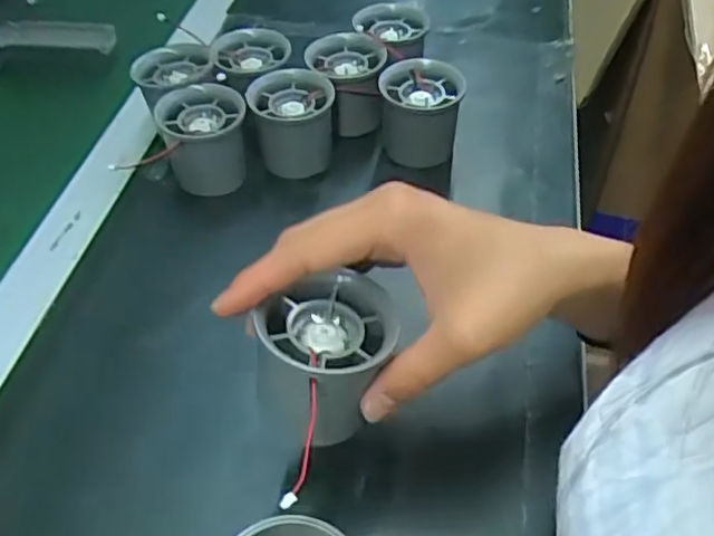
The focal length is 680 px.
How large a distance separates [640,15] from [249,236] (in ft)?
0.950

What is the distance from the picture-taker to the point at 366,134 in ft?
1.630

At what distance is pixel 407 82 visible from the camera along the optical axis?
0.459m

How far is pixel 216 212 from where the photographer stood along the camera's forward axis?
0.436m

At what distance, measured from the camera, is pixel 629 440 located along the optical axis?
0.187 meters

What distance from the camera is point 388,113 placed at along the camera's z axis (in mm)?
445

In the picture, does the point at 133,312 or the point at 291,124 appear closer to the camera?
the point at 133,312

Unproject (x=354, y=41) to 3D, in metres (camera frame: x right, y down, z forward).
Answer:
(-0.002, -0.159, 0.480)

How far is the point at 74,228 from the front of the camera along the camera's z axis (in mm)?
432

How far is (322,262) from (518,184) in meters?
0.247

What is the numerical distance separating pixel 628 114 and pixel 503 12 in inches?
6.60

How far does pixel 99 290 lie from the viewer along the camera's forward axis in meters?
0.396

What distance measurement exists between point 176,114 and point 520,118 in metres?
0.251

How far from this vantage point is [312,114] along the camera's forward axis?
0.437 metres

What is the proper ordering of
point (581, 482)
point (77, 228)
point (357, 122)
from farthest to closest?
point (357, 122) → point (77, 228) → point (581, 482)

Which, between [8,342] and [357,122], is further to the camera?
[357,122]

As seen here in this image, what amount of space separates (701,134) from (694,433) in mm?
75

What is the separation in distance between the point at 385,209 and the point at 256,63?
0.277m

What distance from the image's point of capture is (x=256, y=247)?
0.418 m

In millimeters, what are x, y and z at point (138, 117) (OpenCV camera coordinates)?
(-151, -104, 474)

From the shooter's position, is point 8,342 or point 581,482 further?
point 8,342

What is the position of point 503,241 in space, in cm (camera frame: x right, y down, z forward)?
(5.6, -1.0, 26.1)

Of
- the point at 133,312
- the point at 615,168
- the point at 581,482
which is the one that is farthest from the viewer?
the point at 615,168
